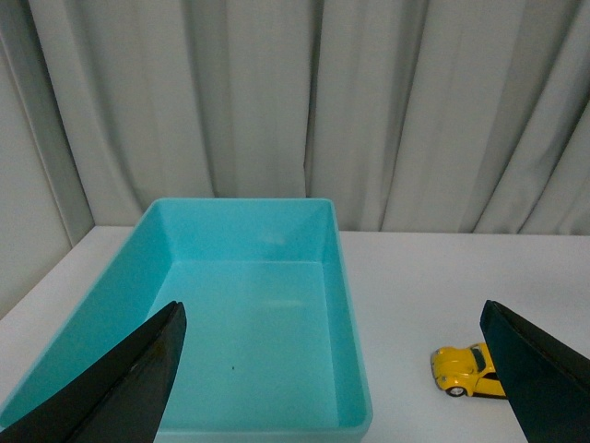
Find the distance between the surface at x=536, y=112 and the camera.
48.0 centimeters
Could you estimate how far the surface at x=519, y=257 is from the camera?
55.2 centimeters
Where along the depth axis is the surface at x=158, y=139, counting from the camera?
51.9 centimeters
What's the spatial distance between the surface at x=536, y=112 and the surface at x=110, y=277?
55.2 centimeters
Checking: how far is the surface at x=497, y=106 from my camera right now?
47.9 centimeters
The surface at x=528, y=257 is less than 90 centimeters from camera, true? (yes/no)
yes
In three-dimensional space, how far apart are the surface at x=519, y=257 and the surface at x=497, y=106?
22.8 centimeters
